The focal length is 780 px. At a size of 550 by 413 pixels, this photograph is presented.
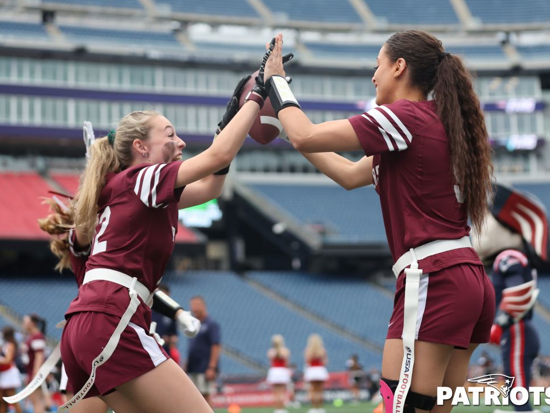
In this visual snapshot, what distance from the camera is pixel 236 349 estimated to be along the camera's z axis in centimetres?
2662

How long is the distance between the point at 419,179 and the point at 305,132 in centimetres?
47

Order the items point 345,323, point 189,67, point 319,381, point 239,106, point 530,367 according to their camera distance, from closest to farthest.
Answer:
point 239,106 → point 530,367 → point 319,381 → point 345,323 → point 189,67

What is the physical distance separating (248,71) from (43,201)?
107ft

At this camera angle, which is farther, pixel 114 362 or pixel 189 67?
pixel 189 67

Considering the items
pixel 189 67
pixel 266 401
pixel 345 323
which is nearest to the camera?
pixel 266 401

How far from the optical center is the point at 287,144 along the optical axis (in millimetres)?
38058

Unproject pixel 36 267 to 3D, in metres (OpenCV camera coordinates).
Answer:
(-9.34, 2.39, 30.65)

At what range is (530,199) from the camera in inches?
280

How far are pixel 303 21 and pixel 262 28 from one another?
7.61 feet

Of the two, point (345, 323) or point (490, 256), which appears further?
point (345, 323)

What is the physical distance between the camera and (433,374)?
114 inches

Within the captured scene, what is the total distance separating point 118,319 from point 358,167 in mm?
1281

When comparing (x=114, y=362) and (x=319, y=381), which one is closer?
(x=114, y=362)

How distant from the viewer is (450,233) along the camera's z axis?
2.98 m

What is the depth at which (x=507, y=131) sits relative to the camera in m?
40.3

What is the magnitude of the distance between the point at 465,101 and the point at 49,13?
120 feet

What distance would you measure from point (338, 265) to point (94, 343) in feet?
106

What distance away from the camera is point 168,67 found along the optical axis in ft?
120

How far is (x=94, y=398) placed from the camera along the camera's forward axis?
149 inches

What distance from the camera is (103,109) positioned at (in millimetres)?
34919

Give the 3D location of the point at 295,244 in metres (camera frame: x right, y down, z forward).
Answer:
(0.89, 1.63, 33.96)

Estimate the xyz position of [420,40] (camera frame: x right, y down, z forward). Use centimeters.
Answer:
(58, -66, 309)
